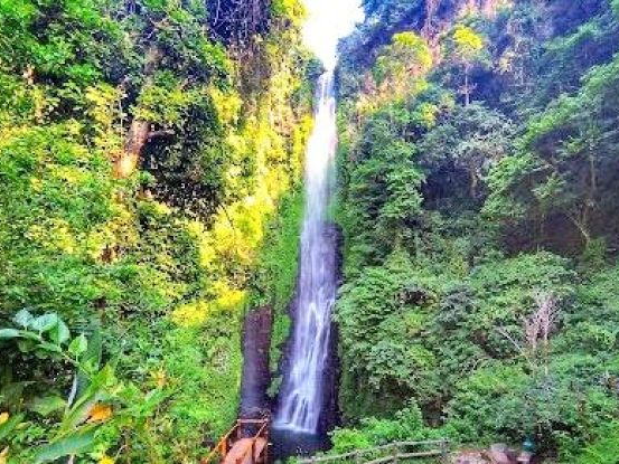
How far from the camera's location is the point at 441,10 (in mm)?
21645

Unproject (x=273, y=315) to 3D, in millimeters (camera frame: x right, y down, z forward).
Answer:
(-1251, 2967, 16102)

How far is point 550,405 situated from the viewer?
629 centimetres

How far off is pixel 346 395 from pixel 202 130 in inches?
327

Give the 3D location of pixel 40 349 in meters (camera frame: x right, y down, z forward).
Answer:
(-1.08, 0.47, 1.87)

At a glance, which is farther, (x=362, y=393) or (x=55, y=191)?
(x=362, y=393)

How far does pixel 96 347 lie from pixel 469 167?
48.9ft

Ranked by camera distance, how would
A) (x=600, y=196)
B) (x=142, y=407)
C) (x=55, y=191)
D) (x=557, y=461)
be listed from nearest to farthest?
(x=142, y=407) < (x=55, y=191) < (x=557, y=461) < (x=600, y=196)

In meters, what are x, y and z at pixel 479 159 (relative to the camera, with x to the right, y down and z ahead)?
(5.58, -2.38, 14.62)

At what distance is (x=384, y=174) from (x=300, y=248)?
16.6ft

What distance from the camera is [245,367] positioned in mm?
14321

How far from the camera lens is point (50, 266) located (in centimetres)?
389

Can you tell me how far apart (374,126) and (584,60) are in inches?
289

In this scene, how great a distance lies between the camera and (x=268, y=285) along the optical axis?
52.2ft

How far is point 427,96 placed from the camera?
17.7 meters

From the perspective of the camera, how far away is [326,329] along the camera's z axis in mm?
15888

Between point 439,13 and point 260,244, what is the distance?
1478cm

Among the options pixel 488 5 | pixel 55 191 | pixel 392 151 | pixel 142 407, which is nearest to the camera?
pixel 142 407

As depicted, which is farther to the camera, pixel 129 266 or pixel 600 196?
pixel 600 196

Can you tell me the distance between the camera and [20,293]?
8.91 feet

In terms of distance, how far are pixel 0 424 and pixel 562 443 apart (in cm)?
650

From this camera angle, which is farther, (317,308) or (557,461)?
(317,308)

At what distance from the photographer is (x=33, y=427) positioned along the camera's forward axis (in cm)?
192
